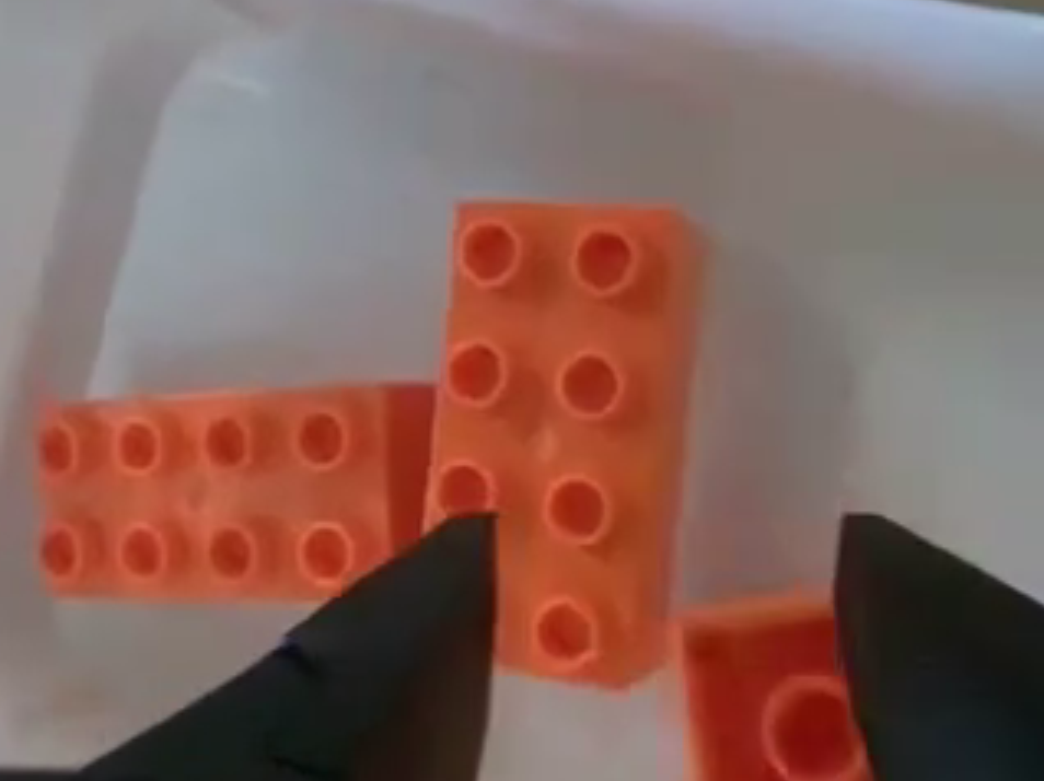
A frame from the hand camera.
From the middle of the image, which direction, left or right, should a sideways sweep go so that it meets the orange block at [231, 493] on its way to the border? left
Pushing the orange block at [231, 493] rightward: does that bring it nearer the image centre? yes
